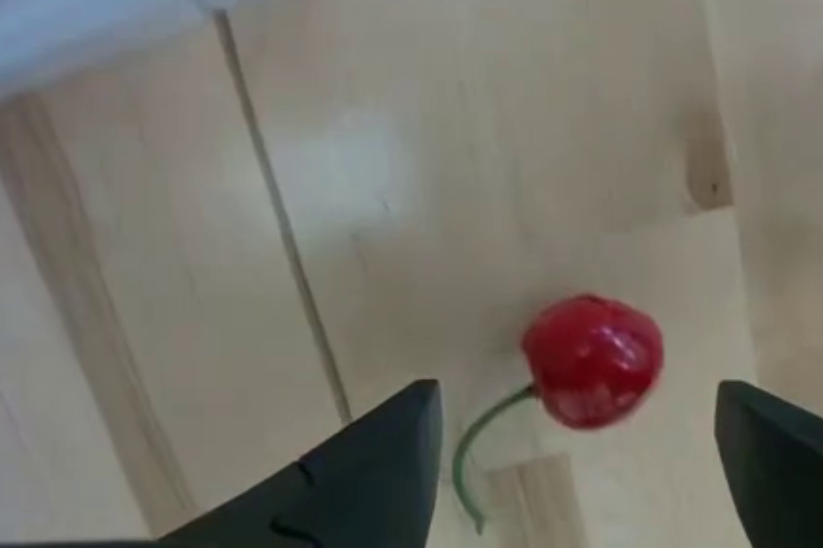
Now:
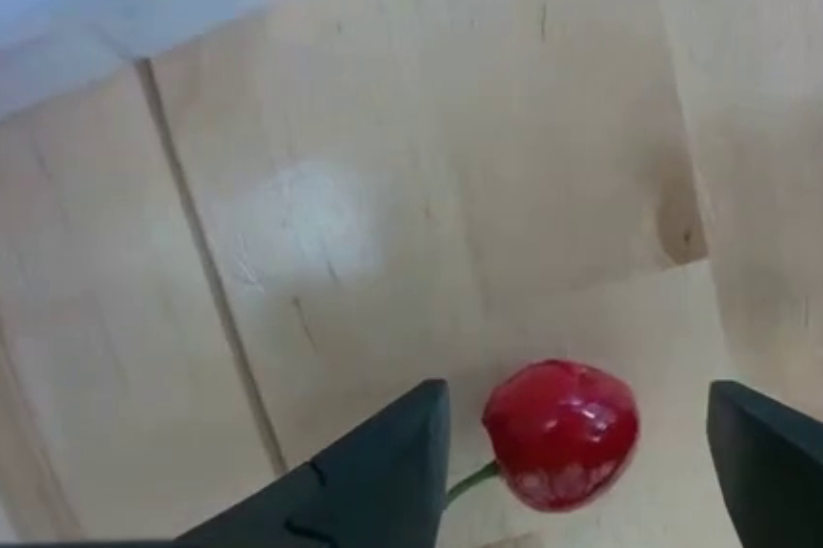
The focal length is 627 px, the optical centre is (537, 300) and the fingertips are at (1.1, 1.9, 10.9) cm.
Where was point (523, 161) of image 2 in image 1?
[562, 111]
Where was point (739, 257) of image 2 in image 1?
[762, 206]
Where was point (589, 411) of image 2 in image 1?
[618, 340]
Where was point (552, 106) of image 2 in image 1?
[590, 59]
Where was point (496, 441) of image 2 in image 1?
[534, 365]
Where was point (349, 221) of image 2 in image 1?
[401, 166]
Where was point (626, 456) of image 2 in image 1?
[650, 384]
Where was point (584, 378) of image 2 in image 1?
[615, 312]
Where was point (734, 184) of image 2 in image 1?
[760, 137]
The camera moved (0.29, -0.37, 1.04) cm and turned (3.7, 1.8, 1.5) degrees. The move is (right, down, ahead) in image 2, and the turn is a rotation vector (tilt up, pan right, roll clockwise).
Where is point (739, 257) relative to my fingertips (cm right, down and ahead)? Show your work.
Same point in image 1: (762, 206)
Lens distortion: small
Without the rotation = (762, 206) rotated by (-3.7, -1.8, -1.5) degrees = (736, 242)
Parallax in y = 242 − 257 = -15 px
Pixels from centre = 242 − 300 = -58 px
Depth = (focal length × move down − pixels from centre × move ahead) / parallax = (627 × (-0.37) − (-58) × 1.04) / (-15) = (-231.99 − (-60.32)) / (-15) = -171.67 / (-15) = 11.4 cm
Right of the camera = (x − centre x) × depth / focal length = (739 − 537) × 11.4 / 627 = 3.7 cm
Down from the camera = (y − centre y) × depth / focal length = (257 − 300) × 11.4 / 627 = -0.8 cm
Offset = (right, down, depth) − fingertips = (3.7, -0.8, 11.4) − (1.1, 1.9, 10.9) = (2.6, -2.7, 0.5) cm
Between the fingers? no
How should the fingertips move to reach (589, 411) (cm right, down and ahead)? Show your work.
Same point in image 1: (618, 340)
Lens distortion: small
Without the rotation = (618, 340) rotated by (-3.7, -1.8, -1.5) degrees = (600, 379)
Parallax in y = 379 − 411 = -32 px
Pixels from centre = 379 − 300 = 79 px
Depth = (focal length × move down − pixels from centre × move ahead) / parallax = (627 × (-0.37) − 79 × 1.04) / (-32) = (-231.99 − 82.16) / (-32) = -314.15 / (-32) = 9.8 cm
Right of the camera = (x − centre x) × depth / focal length = (589 − 537) × 9.8 / 627 = 0.8 cm
Down from the camera = (y − centre y) × depth / focal length = (411 − 300) × 9.8 / 627 = 1.7 cm
Offset = (right, down, depth) − fingertips = (0.8, 1.7, 9.8) − (1.1, 1.9, 10.9) = (-0.3, -0.2, -1.1) cm
Between the fingers? yes
